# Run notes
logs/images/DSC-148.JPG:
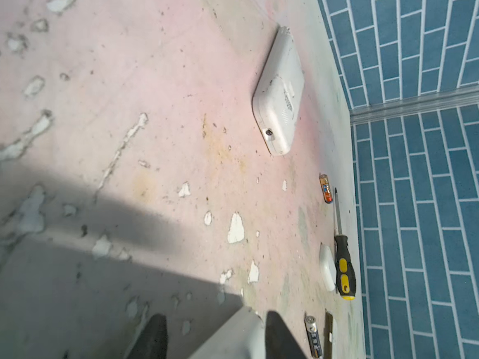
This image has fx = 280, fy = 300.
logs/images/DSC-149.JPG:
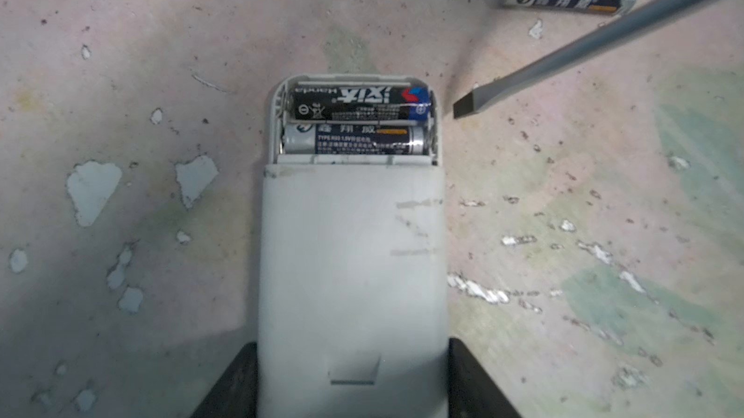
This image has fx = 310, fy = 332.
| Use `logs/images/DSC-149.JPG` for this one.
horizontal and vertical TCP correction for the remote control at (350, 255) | Right: 0.001 metres, then up: 0.030 metres. |
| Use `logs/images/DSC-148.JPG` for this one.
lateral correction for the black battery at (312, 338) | Right. |
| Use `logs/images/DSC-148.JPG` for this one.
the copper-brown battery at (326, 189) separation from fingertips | 0.339 metres. |
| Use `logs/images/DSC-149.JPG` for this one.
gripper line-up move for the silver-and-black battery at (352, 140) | Right: 0.002 metres, then up: 0.053 metres. |
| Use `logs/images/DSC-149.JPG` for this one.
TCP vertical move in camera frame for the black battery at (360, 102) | Up. |
